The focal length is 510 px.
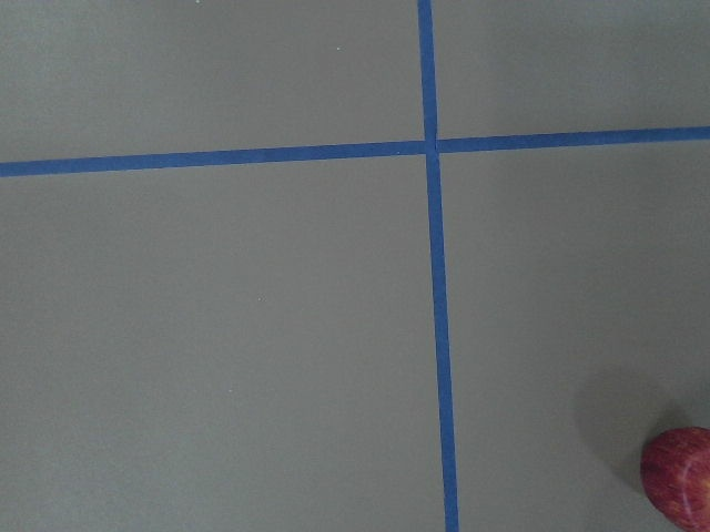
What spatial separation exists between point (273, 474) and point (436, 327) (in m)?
0.154

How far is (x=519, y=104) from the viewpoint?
356mm

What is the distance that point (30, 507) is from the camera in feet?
1.163

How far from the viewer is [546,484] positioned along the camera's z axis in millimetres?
367

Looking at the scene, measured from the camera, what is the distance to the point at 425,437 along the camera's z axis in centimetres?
36.3

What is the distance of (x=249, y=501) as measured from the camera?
1.180 ft

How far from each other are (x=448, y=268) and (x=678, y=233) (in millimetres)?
165

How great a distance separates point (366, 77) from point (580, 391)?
0.267 m

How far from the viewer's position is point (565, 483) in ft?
1.206

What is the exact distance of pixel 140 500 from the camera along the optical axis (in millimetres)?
357

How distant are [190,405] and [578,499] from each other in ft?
0.930

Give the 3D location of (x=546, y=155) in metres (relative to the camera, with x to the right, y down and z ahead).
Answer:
(0.133, -0.078, 0.358)

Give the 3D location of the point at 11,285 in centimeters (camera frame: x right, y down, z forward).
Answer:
(-23.3, 1.2, 34.9)

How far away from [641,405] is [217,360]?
0.302 meters

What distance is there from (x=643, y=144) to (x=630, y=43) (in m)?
0.070

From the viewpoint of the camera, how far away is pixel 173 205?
1.150ft

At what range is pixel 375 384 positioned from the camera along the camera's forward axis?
1.181ft

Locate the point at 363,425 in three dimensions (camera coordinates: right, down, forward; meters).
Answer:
(0.006, 0.110, 0.361)
